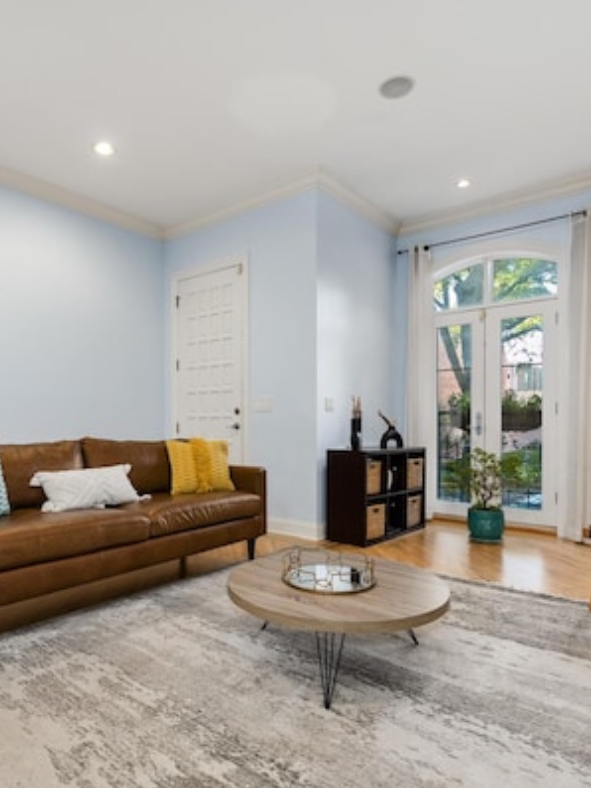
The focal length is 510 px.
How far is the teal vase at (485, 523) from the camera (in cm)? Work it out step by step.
Edge pixels: (467, 525), (504, 525)
Real span ≈ 31.3 cm
Span in pixels = 504 − 467 = 37 px
Depth = focal length × real span / span in pixels = 510 × 31.3 / 37 = 431.4 cm
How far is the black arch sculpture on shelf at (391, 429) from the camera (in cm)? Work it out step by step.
Edge pixels: (381, 410), (382, 449)
Real span ≈ 35.2 cm
Span in pixels = √((382 − 381)² + (449 − 410)²) = 39 px
Depth = focal length × real span / span in pixels = 510 × 35.2 / 39 = 460.3 cm
